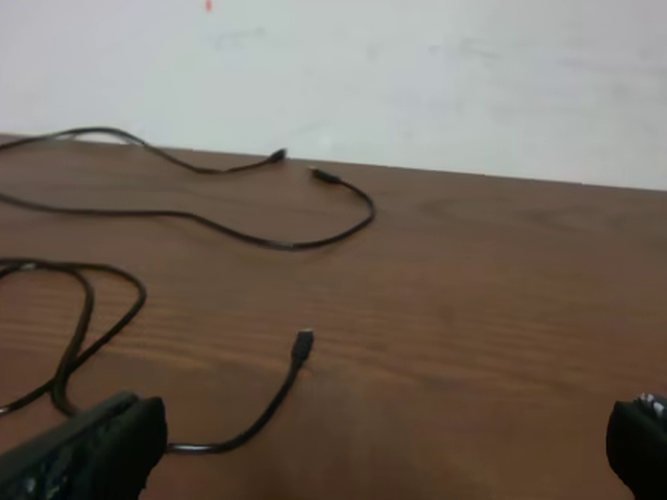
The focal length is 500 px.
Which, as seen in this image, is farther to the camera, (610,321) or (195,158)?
(195,158)

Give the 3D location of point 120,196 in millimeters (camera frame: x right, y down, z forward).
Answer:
(-213, -54, 527)

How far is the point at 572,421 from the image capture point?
11.51 inches

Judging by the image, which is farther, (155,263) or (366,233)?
(366,233)

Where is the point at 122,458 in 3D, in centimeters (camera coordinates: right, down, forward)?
(-3.4, 3.3, 8.3)

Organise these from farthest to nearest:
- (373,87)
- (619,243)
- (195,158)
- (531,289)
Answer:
1. (195,158)
2. (373,87)
3. (619,243)
4. (531,289)

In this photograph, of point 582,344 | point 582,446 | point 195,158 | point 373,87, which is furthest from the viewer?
point 195,158

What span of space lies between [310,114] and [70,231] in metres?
0.283

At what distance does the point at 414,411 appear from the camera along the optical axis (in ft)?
0.986

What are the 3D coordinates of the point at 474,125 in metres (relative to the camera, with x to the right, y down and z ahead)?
(0.169, -0.149, 0.575)

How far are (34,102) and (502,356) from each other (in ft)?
2.018

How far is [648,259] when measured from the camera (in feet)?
1.470

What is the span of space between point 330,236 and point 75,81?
37.9 centimetres

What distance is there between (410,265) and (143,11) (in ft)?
1.335

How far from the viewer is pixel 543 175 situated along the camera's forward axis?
59.6cm

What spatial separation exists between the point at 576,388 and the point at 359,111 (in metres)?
0.395

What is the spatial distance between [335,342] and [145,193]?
0.968 ft

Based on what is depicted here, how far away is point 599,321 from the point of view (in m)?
0.372

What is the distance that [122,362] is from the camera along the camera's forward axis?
0.334 m

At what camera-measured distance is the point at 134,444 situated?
0.284 ft

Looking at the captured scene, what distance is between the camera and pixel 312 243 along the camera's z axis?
0.455 metres

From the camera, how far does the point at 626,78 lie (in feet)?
1.714

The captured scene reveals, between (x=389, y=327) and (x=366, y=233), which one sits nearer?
(x=389, y=327)
